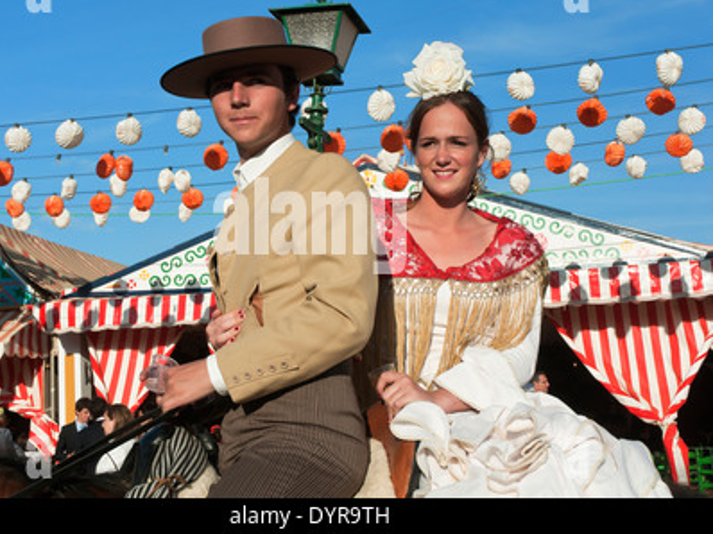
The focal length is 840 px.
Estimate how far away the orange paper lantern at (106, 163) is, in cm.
1038.3
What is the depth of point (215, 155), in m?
9.875
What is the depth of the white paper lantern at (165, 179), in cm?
1084.4
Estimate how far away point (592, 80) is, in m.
8.828
